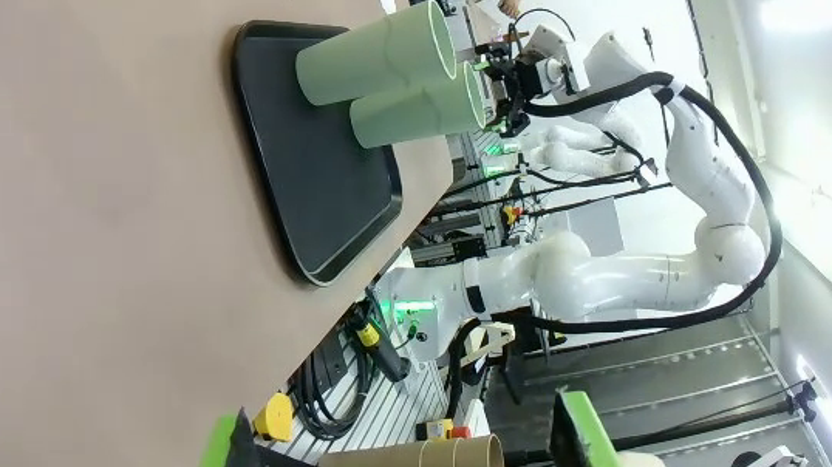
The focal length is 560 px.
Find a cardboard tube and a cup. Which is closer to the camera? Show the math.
Cardboard tube: pixel (478, 463), depth ≈ 64.0 cm
Cup: pixel (399, 51), depth ≈ 52.1 cm
Comparison: 52.1 < 64.0
Answer: cup
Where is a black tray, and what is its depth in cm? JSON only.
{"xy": [334, 190], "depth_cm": 62.6}
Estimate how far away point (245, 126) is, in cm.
47.0
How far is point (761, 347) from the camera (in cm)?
373.4
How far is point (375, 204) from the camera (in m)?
0.738
